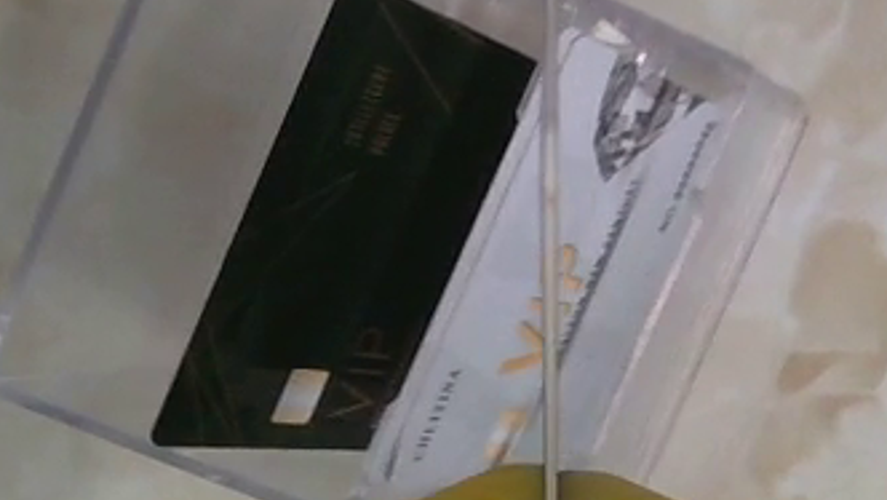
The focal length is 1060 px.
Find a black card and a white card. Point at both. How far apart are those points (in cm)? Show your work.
Black card: pixel (351, 215), depth ≈ 18.5 cm
White card: pixel (591, 268), depth ≈ 20.4 cm
Gap across the image ≈ 4.5 cm
Depth gap = 20.4 - 18.5 = 1.9 cm
Straight-line distance = √(gap across the image² + depth gap²) = √(4.5² + 1.9²) = 4.9 cm
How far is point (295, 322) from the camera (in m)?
0.18
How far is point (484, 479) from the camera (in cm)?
8.8
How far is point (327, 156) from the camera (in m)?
0.18
